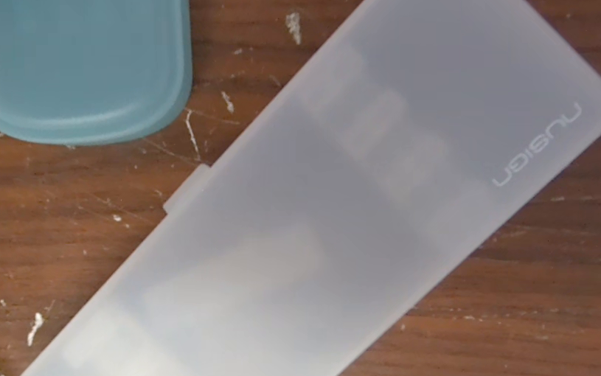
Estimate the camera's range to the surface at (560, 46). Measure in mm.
Roughly 152 mm.
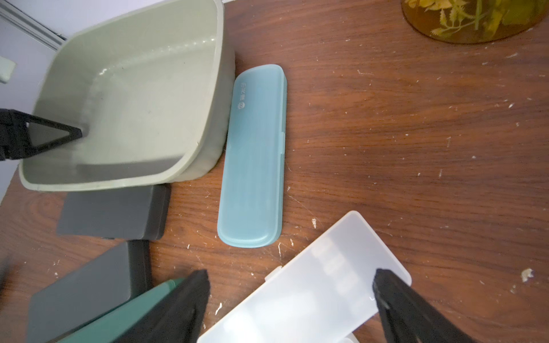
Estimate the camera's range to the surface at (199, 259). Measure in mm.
Roughly 238 mm.
